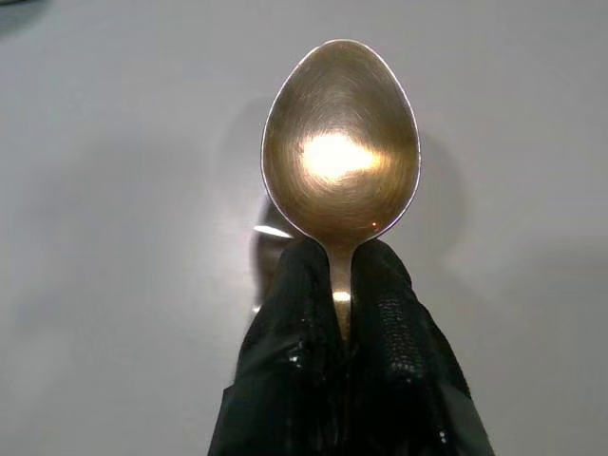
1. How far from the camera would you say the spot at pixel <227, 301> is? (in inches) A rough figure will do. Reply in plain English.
In this image, the depth of the spot at pixel <227, 301> is roughly 5 inches.
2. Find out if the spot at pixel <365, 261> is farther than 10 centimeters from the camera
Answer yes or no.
no
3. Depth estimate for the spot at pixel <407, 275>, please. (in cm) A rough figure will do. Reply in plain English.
Along the camera's viewing axis, the spot at pixel <407, 275> is 9 centimeters out.
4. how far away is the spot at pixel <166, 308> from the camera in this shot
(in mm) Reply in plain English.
The spot at pixel <166, 308> is at a depth of 124 millimeters.
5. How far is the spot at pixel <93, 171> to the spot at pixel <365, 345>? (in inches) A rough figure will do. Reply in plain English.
Measured point to point, the spot at pixel <93, 171> and the spot at pixel <365, 345> are 5 inches apart.
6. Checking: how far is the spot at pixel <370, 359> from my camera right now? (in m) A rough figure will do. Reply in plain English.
From the viewpoint of this photo, the spot at pixel <370, 359> is 0.06 meters away.
